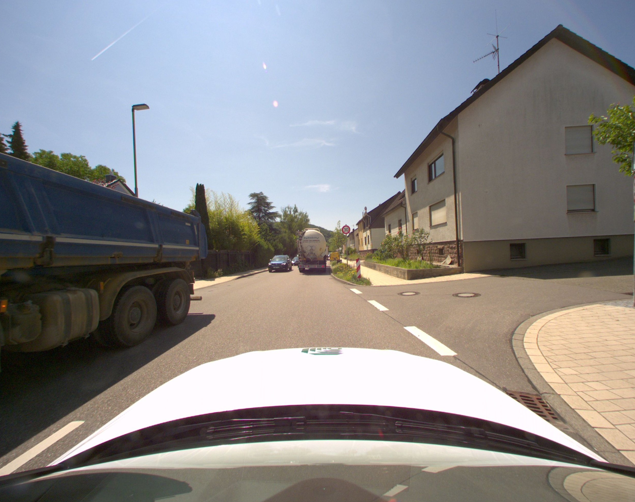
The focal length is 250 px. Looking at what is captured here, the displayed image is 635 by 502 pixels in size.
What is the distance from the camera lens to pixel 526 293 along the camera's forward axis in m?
6.94

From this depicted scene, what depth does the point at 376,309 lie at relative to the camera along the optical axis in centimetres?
682

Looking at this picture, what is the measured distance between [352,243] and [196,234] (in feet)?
218

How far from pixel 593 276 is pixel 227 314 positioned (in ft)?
38.3

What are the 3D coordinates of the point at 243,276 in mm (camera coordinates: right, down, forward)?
(-5658, 1944, 18944)

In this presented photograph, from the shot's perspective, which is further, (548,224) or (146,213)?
(548,224)

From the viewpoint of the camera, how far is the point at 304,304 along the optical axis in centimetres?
783

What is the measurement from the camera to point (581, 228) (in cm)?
1164

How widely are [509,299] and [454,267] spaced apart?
5.94 m

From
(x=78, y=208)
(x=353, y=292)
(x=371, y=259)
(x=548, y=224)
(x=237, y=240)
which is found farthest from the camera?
(x=371, y=259)

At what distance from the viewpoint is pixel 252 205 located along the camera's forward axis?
198 ft

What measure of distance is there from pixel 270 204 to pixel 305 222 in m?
12.2

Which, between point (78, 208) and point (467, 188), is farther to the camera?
point (467, 188)

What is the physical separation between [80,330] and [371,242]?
36.4 m

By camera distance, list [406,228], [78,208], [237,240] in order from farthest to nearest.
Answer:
[237,240] > [406,228] > [78,208]

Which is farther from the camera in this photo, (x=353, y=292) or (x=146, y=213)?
(x=353, y=292)

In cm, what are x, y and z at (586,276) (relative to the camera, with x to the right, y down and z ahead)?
(906, 86, 834)

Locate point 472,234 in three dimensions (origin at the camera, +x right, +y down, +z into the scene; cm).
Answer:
(749, -80, 1196)

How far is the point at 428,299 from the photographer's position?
7.40 meters

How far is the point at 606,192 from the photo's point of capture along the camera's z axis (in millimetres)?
11569

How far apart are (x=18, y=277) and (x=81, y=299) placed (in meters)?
0.70

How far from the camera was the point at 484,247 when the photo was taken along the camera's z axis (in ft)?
39.1

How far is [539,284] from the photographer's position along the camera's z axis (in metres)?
7.84
